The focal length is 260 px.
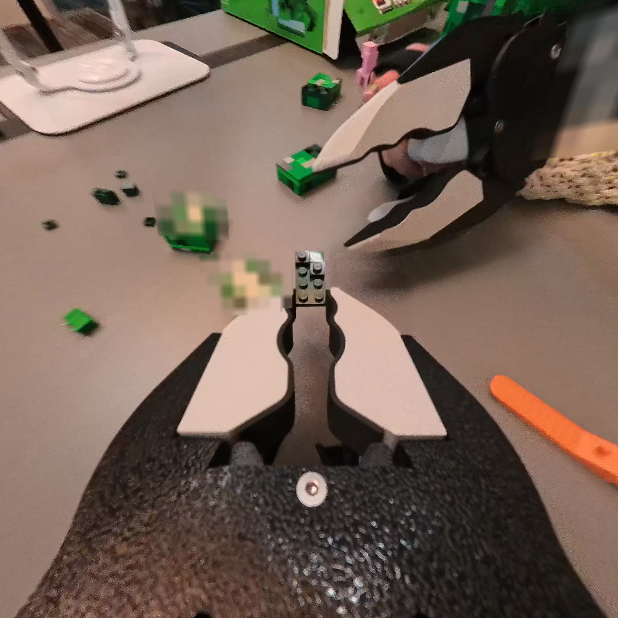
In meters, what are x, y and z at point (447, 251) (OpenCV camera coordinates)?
(0.112, -0.046, 0.210)

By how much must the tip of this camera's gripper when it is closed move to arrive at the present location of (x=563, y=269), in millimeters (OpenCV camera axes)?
(199, -22, 59)

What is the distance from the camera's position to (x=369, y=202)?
0.24 meters

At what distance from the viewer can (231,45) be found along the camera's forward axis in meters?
0.41

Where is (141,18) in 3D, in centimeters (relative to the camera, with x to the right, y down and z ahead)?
(-144.5, -250.0, 223.2)

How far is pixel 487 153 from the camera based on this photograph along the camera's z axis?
154 mm

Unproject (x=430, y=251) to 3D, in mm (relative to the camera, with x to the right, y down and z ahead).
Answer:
(98, -47, 211)

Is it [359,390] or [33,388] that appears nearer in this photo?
[359,390]

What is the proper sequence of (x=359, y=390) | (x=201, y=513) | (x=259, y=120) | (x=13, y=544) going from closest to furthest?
(x=201, y=513) → (x=359, y=390) → (x=13, y=544) → (x=259, y=120)

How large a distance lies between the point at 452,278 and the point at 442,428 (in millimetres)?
162

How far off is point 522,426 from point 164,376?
0.21 meters

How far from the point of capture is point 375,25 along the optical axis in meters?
0.34

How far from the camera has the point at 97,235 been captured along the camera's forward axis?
0.21 metres

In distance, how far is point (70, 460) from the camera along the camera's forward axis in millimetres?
137

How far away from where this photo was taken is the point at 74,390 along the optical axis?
0.503ft

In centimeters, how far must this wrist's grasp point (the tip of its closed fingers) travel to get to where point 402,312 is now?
7.8

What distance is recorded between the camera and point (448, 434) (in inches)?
2.49

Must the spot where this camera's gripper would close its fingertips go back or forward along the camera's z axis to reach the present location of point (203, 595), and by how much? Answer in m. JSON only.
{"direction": "back", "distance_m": 0.106}

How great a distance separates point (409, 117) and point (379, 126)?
18mm

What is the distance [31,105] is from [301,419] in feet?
1.50

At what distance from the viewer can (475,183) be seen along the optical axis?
158mm

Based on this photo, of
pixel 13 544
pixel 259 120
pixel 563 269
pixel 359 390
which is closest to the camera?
pixel 359 390

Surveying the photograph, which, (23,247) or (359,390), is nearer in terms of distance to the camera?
(359,390)

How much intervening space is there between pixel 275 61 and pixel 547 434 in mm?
523

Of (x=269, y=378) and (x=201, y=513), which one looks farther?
(x=269, y=378)

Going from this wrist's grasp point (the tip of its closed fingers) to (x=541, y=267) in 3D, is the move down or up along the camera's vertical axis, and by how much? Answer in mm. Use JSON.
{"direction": "up", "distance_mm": 23}

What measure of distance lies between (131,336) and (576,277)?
327 mm
